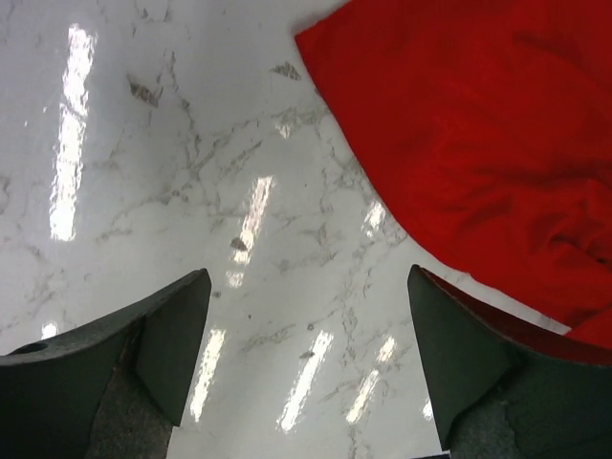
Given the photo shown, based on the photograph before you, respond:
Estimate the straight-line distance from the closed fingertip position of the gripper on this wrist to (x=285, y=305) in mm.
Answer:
91

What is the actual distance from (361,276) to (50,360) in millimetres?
199

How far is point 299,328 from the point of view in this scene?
0.247m

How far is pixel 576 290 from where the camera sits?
28.3cm

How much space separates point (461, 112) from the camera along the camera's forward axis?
210 millimetres

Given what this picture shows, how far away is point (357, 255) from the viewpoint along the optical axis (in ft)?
0.775

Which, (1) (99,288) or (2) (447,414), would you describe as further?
(1) (99,288)

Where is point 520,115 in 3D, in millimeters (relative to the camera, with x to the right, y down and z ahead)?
(127, -70, 225)

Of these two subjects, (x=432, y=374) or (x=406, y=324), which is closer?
(x=432, y=374)

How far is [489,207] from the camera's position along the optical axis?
24.7 cm

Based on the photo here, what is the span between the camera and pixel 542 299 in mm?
298

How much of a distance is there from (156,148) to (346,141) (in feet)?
0.308

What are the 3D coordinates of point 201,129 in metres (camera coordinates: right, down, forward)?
(-0.050, -0.046, 0.171)

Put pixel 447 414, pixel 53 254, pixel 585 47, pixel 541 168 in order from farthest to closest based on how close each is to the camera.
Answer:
pixel 541 168, pixel 585 47, pixel 53 254, pixel 447 414

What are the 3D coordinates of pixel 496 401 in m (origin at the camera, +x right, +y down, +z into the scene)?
(0.040, 0.037, 0.080)

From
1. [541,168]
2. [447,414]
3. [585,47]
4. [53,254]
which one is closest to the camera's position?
[447,414]

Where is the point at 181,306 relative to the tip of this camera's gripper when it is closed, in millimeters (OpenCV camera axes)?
(-39, 5, -32)

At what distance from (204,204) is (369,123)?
0.309ft

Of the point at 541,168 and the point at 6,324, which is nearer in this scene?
the point at 6,324

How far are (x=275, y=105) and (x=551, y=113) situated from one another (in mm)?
174

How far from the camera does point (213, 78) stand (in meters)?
0.164

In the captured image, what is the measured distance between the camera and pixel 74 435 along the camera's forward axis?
0.221ft

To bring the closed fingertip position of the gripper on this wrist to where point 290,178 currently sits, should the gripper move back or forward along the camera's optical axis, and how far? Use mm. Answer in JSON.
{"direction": "forward", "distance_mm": 48}

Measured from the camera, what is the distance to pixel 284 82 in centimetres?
17.5

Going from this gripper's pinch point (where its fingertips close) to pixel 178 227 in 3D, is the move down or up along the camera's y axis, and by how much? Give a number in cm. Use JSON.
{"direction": "up", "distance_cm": 2.1}

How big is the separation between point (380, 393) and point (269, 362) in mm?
115

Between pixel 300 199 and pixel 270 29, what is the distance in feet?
0.274
